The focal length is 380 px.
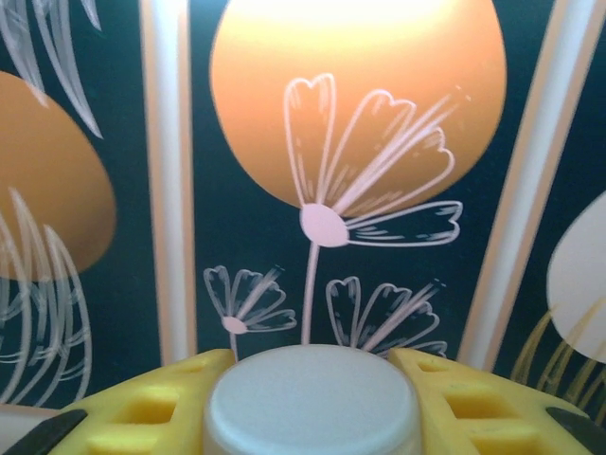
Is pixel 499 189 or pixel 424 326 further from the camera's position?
pixel 424 326

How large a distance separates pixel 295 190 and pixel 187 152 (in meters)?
0.113

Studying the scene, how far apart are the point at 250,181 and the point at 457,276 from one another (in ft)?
0.782

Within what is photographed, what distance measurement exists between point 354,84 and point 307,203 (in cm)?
12.0

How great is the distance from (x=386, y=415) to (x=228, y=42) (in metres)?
0.341

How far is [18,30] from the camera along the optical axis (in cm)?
33.9

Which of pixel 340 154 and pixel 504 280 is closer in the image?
pixel 340 154

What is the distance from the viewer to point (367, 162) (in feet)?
1.181

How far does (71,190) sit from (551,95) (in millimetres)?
474

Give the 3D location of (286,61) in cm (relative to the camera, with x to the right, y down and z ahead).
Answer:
(-1.5, -15.2, 33.3)

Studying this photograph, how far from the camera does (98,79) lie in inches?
13.73

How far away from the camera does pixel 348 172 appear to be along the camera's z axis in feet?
1.195

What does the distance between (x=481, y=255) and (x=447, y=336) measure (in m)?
0.102

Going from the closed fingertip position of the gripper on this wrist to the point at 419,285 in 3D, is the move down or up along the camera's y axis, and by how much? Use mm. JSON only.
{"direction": "down", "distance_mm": 24}

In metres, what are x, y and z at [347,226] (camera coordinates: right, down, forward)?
(0.046, -0.006, 0.384)

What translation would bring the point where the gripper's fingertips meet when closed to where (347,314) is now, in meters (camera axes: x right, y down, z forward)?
(0.049, 0.058, 0.326)

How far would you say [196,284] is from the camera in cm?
41.8

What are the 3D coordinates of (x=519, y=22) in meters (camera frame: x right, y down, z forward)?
(0.182, -0.176, 0.311)

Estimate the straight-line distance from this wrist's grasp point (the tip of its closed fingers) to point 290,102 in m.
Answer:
0.296

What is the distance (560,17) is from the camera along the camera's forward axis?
30.8 centimetres

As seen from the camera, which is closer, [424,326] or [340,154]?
[340,154]

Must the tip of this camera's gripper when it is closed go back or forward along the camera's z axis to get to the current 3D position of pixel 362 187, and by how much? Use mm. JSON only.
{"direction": "forward", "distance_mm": 276}

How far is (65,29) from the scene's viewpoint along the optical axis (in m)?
0.336

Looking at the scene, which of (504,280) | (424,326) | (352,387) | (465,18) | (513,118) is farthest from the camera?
(424,326)

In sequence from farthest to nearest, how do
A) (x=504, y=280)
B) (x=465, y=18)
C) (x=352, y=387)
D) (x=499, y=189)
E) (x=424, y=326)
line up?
(x=424, y=326), (x=504, y=280), (x=499, y=189), (x=465, y=18), (x=352, y=387)

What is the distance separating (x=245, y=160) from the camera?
1.204 ft

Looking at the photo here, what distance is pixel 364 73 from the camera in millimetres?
333
